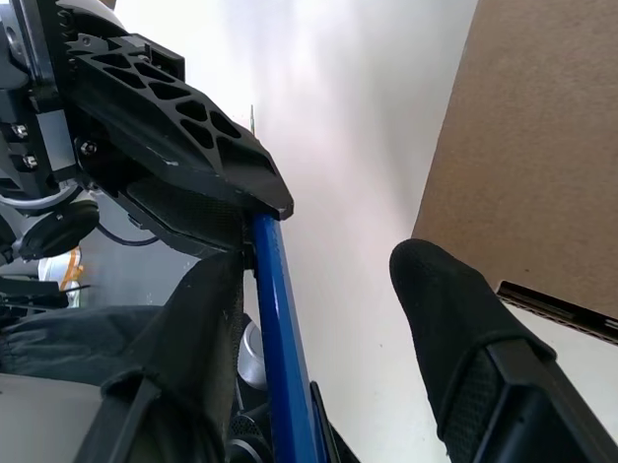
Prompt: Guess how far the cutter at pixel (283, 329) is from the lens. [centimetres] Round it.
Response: 9 cm

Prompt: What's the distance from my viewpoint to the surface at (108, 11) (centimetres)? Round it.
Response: 16 cm

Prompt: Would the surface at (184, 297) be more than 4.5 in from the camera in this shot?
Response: nope

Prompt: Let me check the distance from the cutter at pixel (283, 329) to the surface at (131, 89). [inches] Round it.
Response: 3 in

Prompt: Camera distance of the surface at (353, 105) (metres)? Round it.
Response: 0.26 m

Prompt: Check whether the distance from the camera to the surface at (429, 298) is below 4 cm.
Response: nope

